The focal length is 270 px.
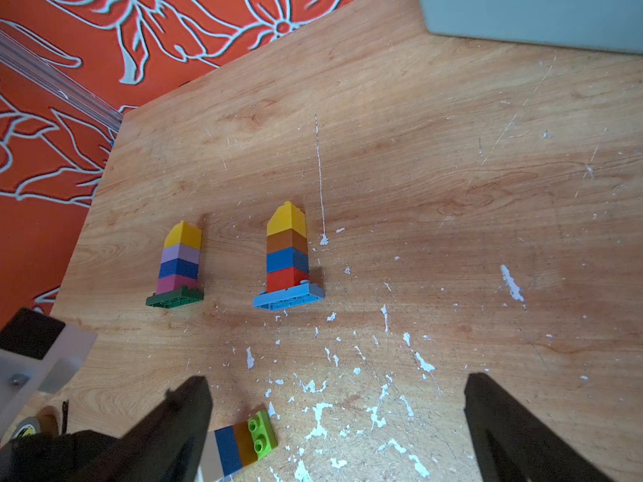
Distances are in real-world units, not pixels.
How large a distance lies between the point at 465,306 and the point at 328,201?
6.88 inches

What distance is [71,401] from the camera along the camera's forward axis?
41.7 centimetres

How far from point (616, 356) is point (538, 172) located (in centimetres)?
13.6

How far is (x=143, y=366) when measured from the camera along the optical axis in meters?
0.37

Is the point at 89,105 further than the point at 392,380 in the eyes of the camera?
Yes

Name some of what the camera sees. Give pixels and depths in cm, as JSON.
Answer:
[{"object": "dark green plate", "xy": [175, 298], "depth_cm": 34.3}, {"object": "light blue plate", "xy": [289, 297], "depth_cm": 26.0}]

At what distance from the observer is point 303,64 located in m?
0.42

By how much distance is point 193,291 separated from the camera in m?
0.35

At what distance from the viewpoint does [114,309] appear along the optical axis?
1.456 feet

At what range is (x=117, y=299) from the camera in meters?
0.45

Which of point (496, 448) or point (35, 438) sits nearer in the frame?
point (496, 448)

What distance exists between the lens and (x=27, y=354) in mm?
154

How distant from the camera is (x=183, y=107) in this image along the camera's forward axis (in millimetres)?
564

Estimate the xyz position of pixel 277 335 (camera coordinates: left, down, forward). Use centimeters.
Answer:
(4.6, 9.2, 29.1)

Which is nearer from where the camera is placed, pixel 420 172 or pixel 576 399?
pixel 576 399

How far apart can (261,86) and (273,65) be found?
0.04 m

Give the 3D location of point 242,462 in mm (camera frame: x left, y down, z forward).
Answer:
(65, 172, 234)

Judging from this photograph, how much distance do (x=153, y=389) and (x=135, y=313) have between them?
118 mm
